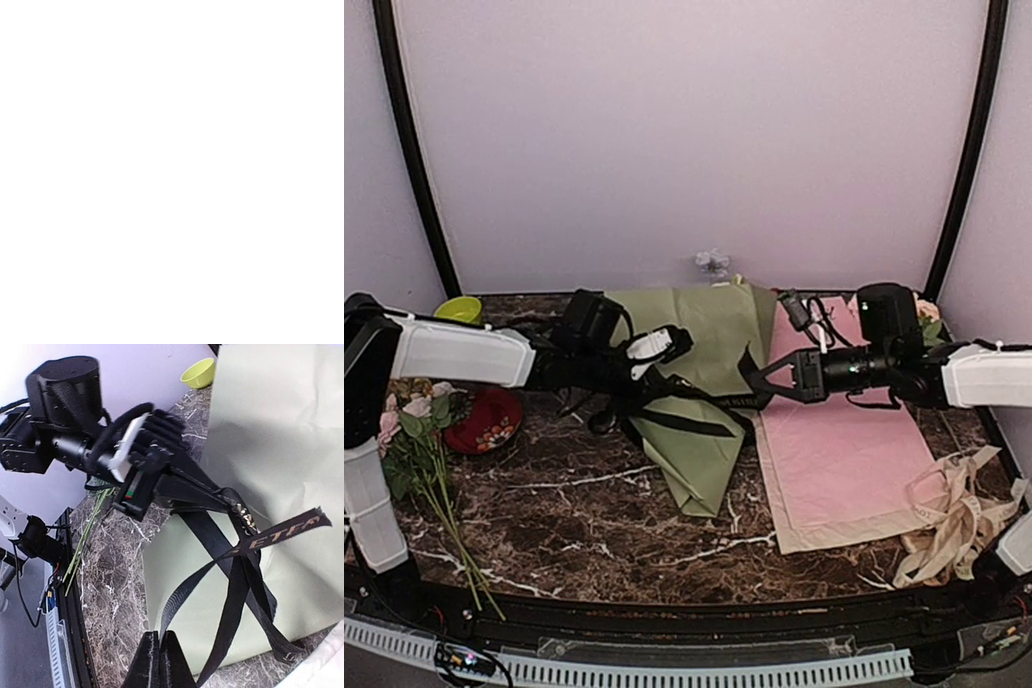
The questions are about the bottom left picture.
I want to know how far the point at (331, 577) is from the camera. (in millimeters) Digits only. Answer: 180
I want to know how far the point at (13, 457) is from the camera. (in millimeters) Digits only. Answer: 229
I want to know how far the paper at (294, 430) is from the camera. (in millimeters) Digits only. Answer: 213
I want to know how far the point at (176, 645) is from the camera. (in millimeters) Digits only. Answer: 80
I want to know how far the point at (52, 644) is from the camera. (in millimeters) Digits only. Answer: 420
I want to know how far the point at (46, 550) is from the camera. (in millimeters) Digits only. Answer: 536
